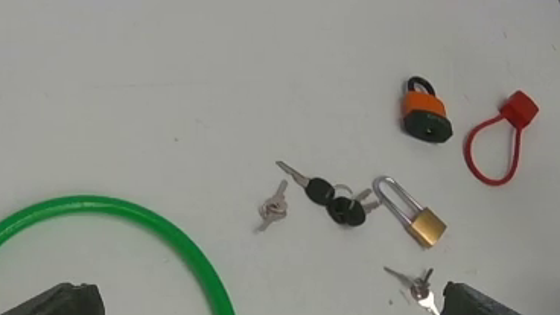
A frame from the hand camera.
If someone pokes the right side of the small key at x=318, y=189 from the camera's perspective, does it slide closer or farther with respect to the orange padlock at x=426, y=124?
Answer:
Farther
Which way would a fan aimed from the brass padlock at x=423, y=224 at the small key at x=318, y=189 push the air, left or right as seen by the camera?
Answer:
Left
Which way should the camera turn, left or right, for the brass padlock at x=423, y=224 to leave the frame before whatever is at the centre of the current view does?
Answer:
Left
To centre the orange padlock at x=426, y=124 by trimming the frame, which side should I trim, right or left?
Answer:
Left
